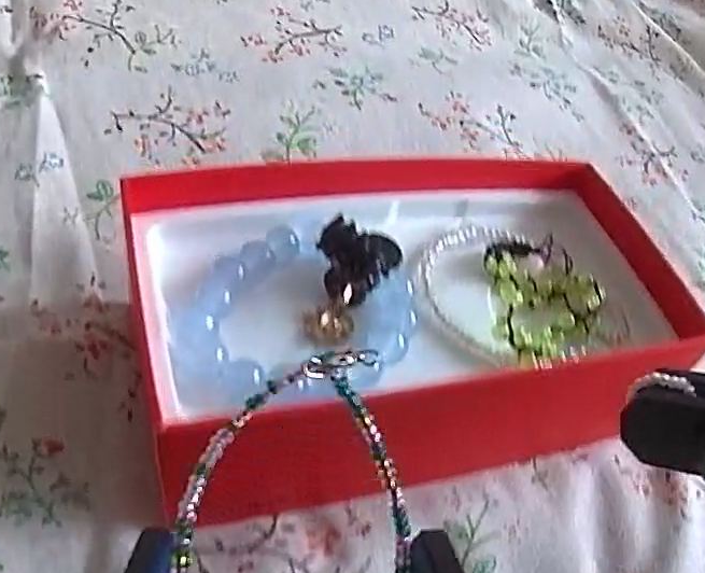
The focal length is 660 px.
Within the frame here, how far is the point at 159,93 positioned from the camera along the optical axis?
0.990 feet

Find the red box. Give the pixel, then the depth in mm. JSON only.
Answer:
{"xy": [424, 447], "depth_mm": 181}

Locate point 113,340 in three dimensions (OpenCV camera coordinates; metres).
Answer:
(-0.081, 0.017, 0.214)

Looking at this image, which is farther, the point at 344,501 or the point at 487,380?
the point at 344,501

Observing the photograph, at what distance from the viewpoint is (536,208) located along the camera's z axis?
0.813 ft

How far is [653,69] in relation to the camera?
17.57 inches

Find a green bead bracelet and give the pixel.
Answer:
(537,303)

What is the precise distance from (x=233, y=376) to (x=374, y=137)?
17.9cm

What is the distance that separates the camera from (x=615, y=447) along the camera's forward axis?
22.6 cm

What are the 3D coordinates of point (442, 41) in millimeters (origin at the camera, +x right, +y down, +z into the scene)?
(58, -153, 392)

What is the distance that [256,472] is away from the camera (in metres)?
0.163

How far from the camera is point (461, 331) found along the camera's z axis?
203mm

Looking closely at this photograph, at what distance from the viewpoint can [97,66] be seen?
308mm

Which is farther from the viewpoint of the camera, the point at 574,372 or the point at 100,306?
the point at 100,306

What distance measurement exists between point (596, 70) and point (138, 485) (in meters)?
0.393

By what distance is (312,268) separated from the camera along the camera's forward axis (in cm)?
20.4

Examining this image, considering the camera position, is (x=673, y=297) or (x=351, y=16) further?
(x=351, y=16)

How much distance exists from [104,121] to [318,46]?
0.432 ft

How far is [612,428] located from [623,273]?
0.057 metres
